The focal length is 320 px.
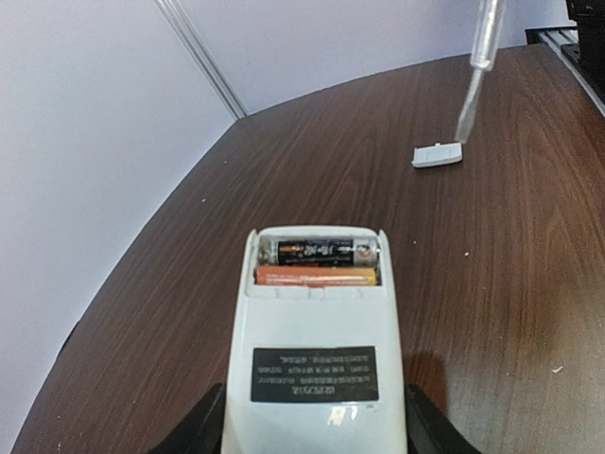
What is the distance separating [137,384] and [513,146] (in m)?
0.43

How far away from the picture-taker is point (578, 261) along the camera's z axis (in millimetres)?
153

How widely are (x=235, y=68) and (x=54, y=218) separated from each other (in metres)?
0.54

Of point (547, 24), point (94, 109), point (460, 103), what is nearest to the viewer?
point (460, 103)

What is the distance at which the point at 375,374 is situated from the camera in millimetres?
85

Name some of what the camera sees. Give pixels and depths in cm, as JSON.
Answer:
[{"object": "remote control", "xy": [316, 350], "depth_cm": 9.1}]

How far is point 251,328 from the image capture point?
0.314ft

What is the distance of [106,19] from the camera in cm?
48.7

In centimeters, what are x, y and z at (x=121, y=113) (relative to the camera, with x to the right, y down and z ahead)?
(-39.1, -25.3, 54.8)

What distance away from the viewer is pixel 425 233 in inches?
9.20

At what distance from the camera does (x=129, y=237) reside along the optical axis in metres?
0.56

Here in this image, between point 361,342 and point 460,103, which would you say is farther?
point 460,103

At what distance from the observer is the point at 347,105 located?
1.599 feet

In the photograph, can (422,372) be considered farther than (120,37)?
No

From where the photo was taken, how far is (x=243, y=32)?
2.028 ft

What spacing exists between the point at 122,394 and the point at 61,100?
532 mm

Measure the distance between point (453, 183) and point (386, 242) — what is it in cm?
17.1

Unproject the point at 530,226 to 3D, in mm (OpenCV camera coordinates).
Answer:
(155, -7, 189)
